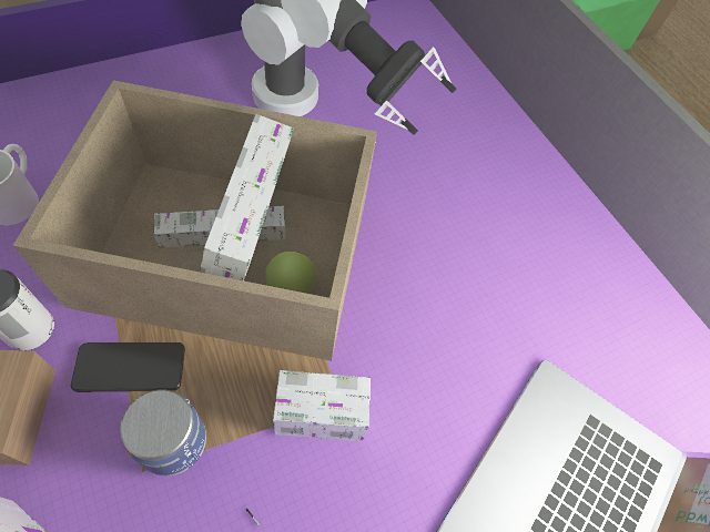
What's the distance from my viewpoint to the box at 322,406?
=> 26.8 inches.
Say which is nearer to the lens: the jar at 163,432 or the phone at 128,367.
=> The jar.
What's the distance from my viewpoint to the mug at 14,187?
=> 32.2 inches.
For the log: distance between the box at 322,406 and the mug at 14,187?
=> 22.6 inches.
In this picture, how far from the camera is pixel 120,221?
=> 34.6 inches.
